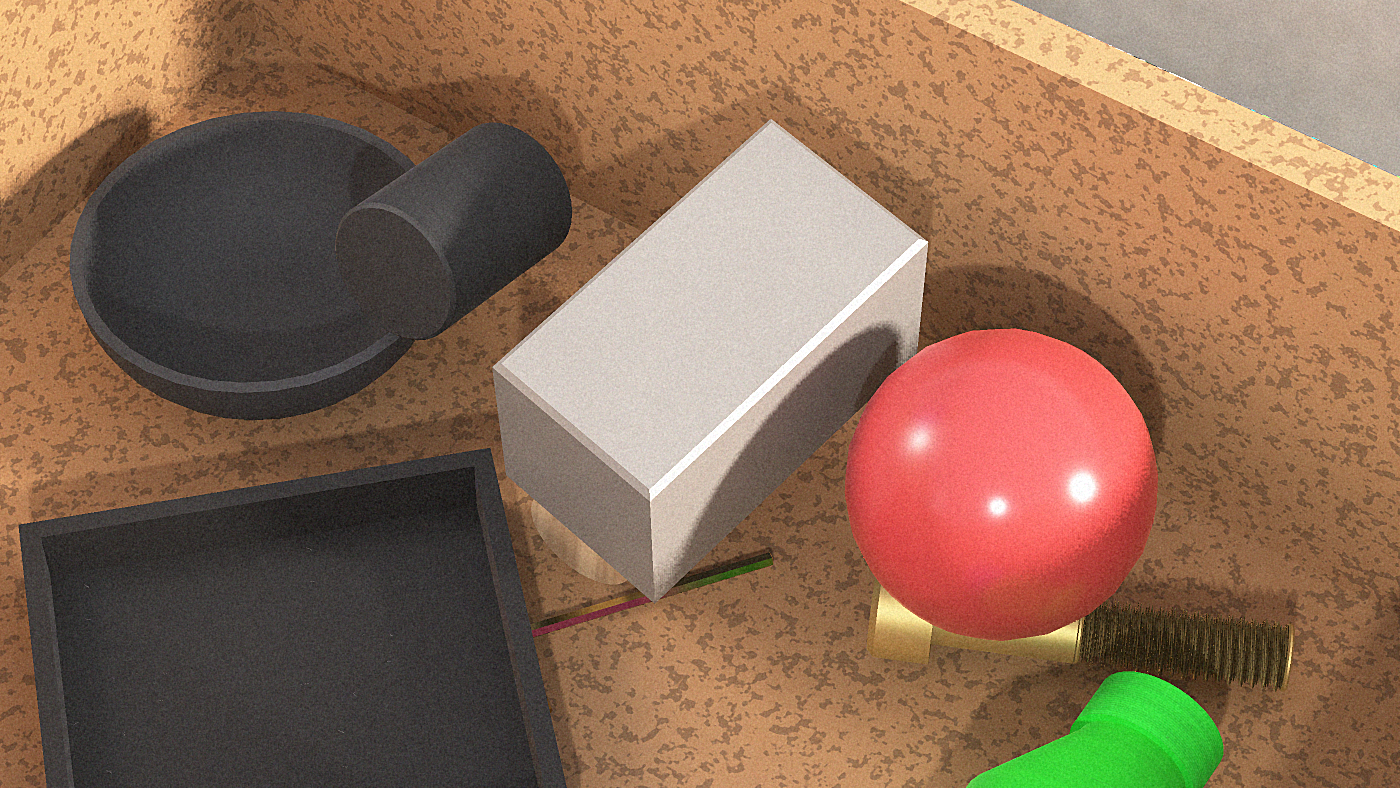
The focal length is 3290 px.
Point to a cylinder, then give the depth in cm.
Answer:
(453,230), 73.6 cm

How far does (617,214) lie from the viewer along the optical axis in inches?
32.55

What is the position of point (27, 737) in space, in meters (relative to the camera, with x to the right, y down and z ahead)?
(-0.149, 0.076, 0.729)

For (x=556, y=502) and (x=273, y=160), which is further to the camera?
(x=273, y=160)

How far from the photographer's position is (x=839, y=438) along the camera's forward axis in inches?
30.87

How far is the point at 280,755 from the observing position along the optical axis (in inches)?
28.31

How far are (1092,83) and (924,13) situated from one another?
41 millimetres

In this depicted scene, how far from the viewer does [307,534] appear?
75.7 cm

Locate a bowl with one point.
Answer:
[236,265]

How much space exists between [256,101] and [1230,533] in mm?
276

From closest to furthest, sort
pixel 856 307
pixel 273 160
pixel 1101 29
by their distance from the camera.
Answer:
pixel 856 307
pixel 273 160
pixel 1101 29

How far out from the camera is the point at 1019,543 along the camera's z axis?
2.212 feet

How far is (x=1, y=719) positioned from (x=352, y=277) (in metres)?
0.126

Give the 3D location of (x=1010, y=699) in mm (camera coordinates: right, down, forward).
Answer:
(70, 68, 737)

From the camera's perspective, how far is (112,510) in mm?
742

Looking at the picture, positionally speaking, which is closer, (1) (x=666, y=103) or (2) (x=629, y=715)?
(2) (x=629, y=715)

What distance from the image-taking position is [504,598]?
0.728 metres

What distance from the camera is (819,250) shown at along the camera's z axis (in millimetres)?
706

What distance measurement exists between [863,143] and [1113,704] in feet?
0.476
